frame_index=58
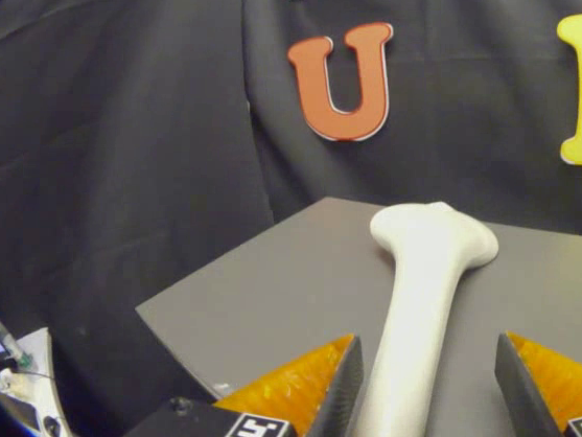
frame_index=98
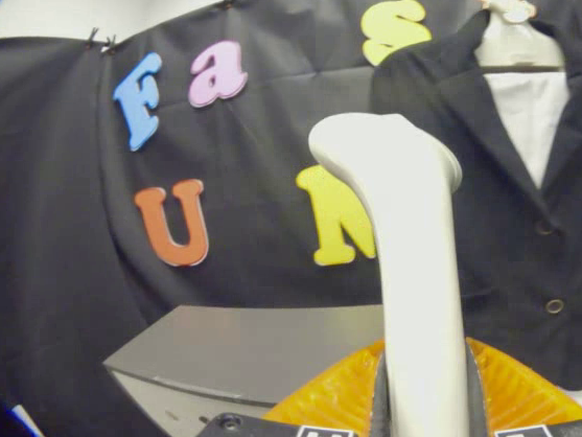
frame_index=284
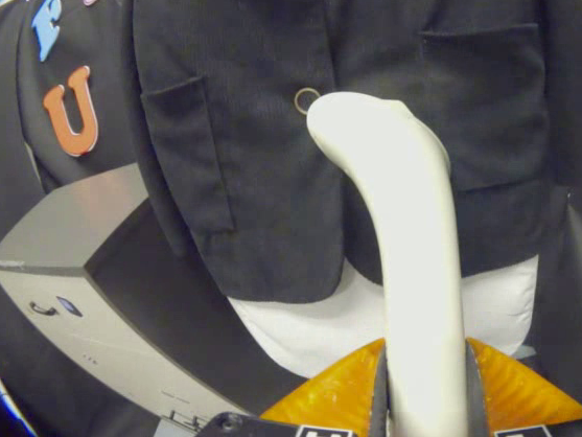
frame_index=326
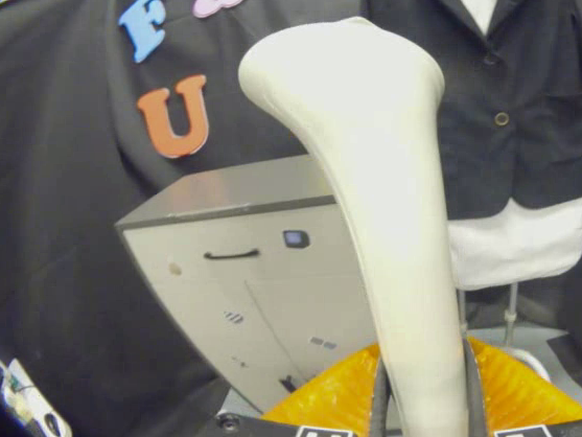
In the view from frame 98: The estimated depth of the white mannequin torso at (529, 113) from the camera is 33.2 cm.
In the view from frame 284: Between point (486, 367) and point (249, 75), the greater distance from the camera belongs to point (249, 75).
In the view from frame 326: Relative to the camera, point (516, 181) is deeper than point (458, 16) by 3.9 cm.
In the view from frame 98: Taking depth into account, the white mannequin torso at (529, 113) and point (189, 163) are 94.2 cm apart.
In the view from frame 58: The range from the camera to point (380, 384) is 14.6 cm.
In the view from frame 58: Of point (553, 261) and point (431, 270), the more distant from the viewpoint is point (553, 261).
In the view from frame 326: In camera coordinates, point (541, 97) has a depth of 23.7 cm.
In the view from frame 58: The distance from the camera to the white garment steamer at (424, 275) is 20.5 cm.
